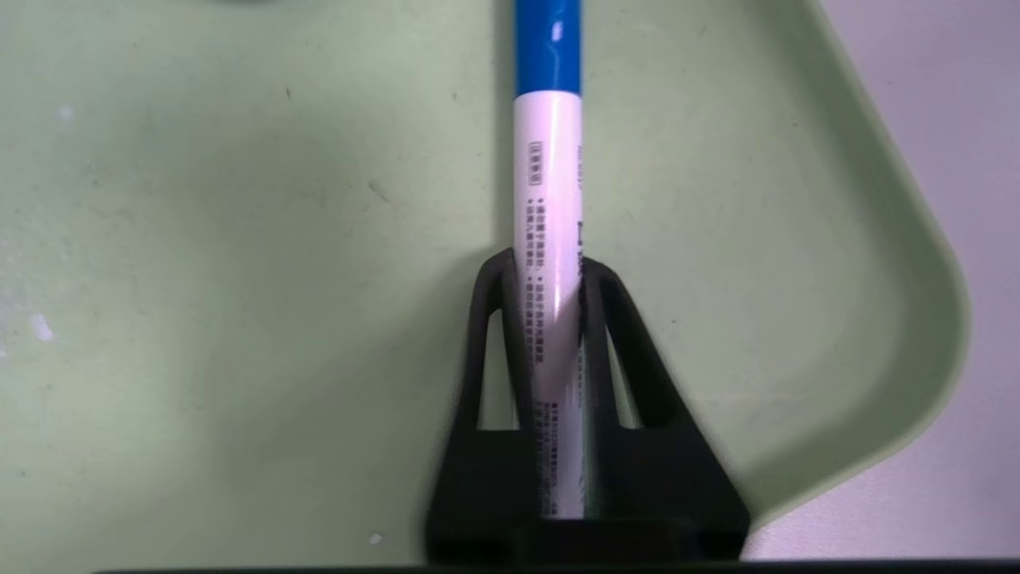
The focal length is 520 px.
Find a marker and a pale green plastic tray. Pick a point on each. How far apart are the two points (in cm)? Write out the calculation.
Marker: at (547, 102), depth ≈ 13.7 cm
Pale green plastic tray: at (256, 144), depth ≈ 12.6 cm
Difference in the image plane ≈ 7.4 cm
Depth difference = 13.7 − 12.6 = 1.1 cm
Distance = √(difference in the image plane² + depth difference²) = √(7.4² + 1.1²) = 7.5 cm
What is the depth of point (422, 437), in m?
0.128
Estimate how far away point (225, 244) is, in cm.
12.7
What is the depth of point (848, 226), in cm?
12.5
